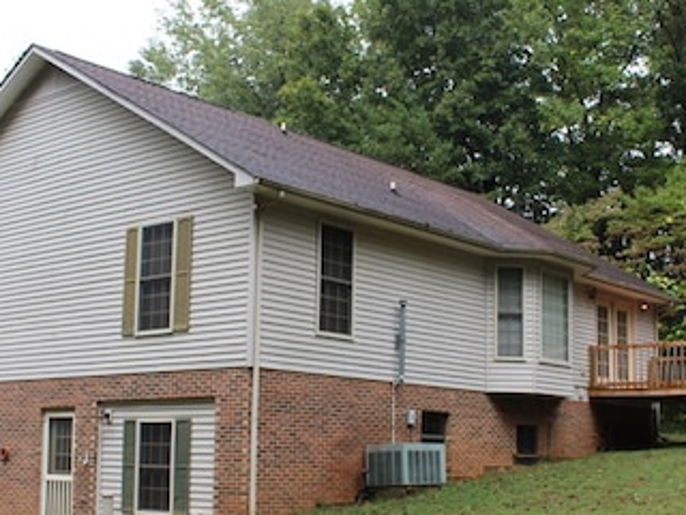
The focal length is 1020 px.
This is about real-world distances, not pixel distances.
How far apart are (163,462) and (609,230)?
18598mm

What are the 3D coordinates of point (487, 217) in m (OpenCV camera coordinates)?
(3.07, -0.84, 21.65)

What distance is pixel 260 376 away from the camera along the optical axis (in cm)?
1414

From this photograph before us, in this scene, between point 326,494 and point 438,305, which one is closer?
point 326,494

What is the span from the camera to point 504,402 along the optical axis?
61.3 feet

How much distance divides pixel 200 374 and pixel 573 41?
2383cm

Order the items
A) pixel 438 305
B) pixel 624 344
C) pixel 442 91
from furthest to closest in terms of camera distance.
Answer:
pixel 442 91 → pixel 624 344 → pixel 438 305

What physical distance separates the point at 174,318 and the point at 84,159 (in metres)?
3.72

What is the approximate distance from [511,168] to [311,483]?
20472 mm

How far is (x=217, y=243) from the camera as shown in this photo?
1491 centimetres

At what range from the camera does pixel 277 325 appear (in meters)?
14.5

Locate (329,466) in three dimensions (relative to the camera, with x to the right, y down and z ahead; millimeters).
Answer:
(-205, 3078, 14923)

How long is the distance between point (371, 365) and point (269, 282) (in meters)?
2.48

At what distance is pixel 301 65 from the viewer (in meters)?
35.6

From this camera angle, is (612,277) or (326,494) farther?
(612,277)

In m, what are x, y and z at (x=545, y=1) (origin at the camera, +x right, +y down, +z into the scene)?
(6.89, -8.68, 35.08)

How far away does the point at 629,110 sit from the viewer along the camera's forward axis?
34.6 meters

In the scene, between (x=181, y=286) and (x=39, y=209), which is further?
(x=39, y=209)

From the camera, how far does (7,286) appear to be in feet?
59.9

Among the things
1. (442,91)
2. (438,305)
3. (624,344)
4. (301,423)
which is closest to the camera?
(301,423)

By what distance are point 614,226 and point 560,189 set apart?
462 centimetres

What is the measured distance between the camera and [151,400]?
15250mm

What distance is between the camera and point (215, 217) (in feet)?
49.2
